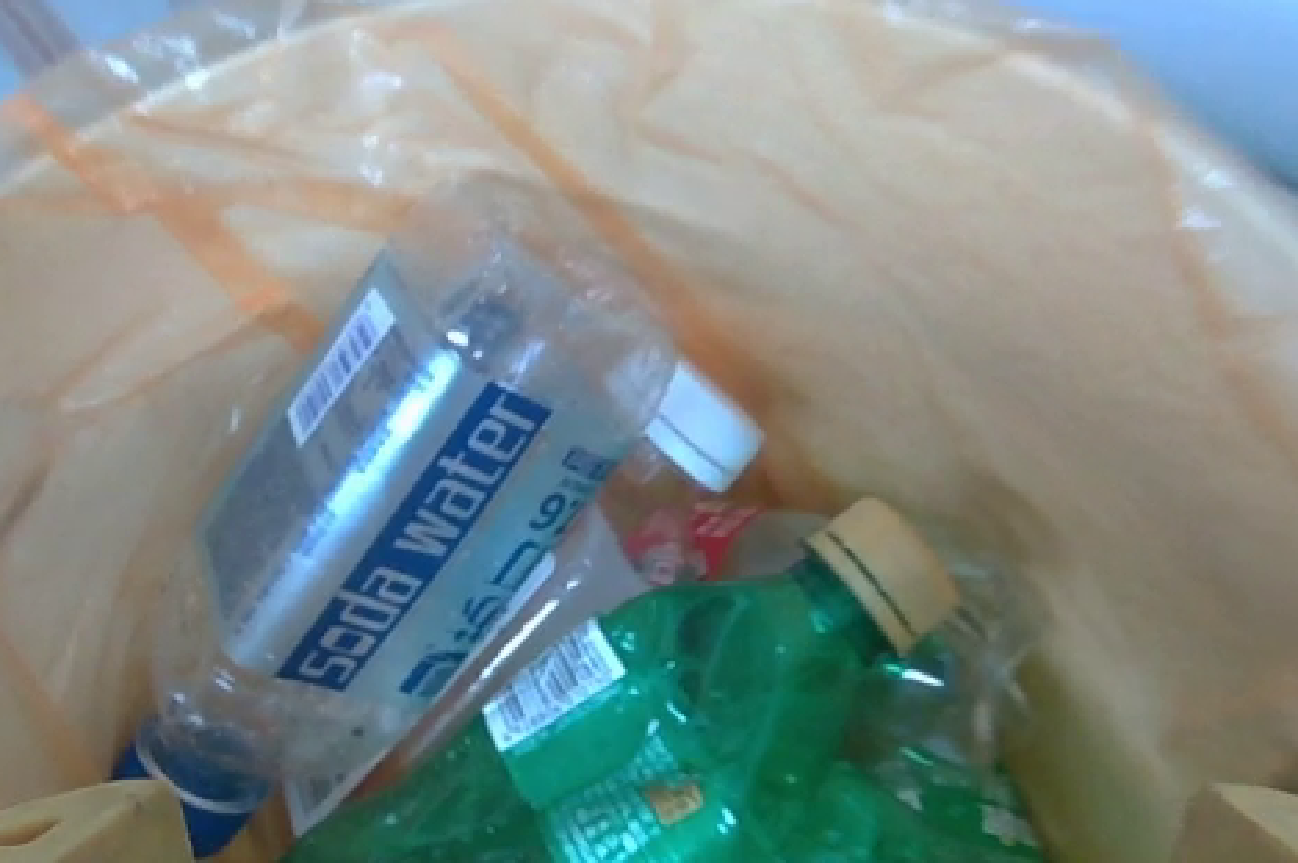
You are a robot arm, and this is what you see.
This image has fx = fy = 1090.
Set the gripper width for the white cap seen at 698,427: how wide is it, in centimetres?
1.9 centimetres
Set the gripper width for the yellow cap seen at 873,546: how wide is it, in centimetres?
1.8 centimetres
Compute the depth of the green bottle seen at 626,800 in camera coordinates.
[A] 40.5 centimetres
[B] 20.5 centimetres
B
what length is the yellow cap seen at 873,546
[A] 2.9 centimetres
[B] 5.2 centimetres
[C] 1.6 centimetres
A
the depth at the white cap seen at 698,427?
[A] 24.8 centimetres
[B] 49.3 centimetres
A
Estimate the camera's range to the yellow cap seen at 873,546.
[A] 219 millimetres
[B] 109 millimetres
A
